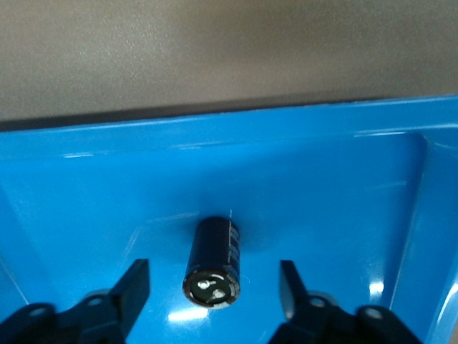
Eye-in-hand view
Q: Using the camera's axis convention (x forward, y left, z up), give the vector in centimeters that goes from the gripper's fingertips to the capacitor.
A: (-1.9, -0.1, 1.8)
